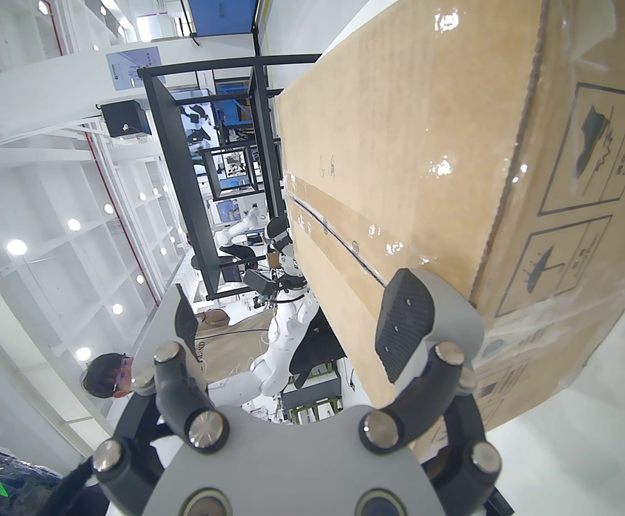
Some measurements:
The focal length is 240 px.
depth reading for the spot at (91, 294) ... 10.5 feet
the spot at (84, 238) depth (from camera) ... 10.6 feet
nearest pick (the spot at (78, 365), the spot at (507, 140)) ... The spot at (507, 140)
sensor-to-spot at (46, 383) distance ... 7.1 feet
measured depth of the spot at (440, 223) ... 0.3 feet
